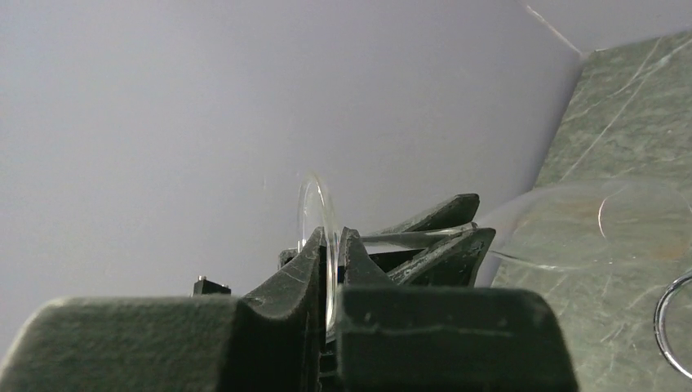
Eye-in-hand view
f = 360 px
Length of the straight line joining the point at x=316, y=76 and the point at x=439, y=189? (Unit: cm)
28.3 cm
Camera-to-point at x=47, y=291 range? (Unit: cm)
47.7 cm
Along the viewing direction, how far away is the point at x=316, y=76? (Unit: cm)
53.5 cm
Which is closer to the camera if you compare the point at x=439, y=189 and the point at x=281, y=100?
The point at x=281, y=100
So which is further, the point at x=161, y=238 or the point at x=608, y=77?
The point at x=608, y=77
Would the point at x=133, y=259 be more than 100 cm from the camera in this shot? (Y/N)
N
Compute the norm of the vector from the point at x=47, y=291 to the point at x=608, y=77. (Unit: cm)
91.7 cm
